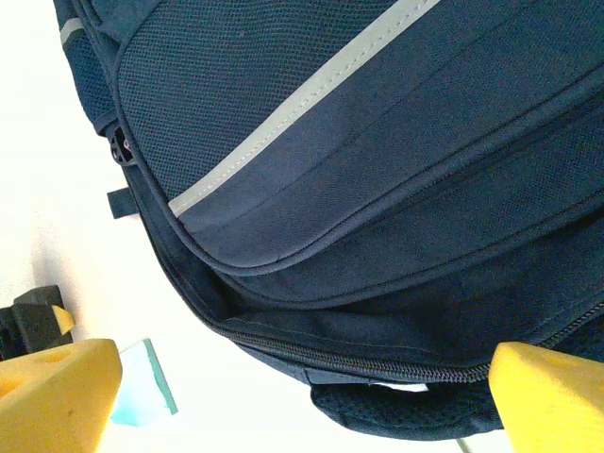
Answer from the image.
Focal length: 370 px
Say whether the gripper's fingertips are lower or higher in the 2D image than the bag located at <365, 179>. Lower.
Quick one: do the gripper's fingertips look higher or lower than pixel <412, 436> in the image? Higher.
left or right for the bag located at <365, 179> Right.
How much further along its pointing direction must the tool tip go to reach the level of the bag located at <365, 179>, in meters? 0.073 m.
